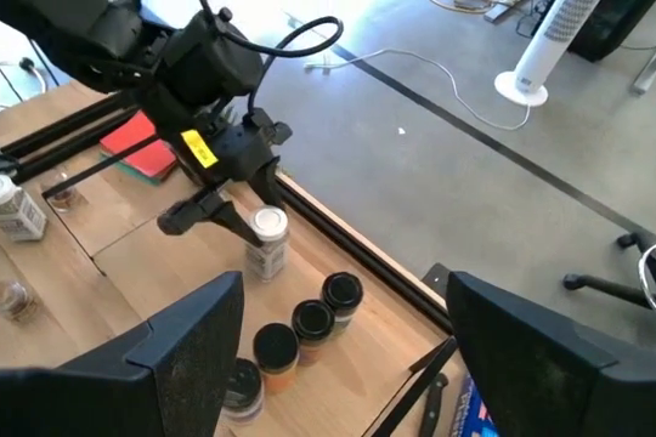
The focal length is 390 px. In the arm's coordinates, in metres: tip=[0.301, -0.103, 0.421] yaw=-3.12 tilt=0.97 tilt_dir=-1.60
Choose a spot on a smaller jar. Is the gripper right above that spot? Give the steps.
Smaller jar: pixel (311, 316)
Spot straight below the gripper: below the picture
Error right in the picture: about 0.011 m
Error up in the picture: about 0.103 m
Picture right, in the arm's axes = (cos(yaw), sin(yaw)) = (cos(-3.12), sin(-3.12)) = (-1.000, -0.022)
Picture up, in the arm's axes = (-sin(yaw), cos(yaw)) = (0.022, -1.000)
Move = error right * picture right + error up * picture up = 0.011 * (-1.000, -0.022) + 0.103 * (0.022, -1.000) = (-0.009, -0.103) m
New position = tip + move = (0.301, -0.103) + (-0.009, -0.103) = (0.292, -0.206) m
Distance to move = sqrt((-0.009)^2 + (-0.103)^2) = 0.103 m
Lined up (within 0.02 m)? 0.103 >= 0.02, so no
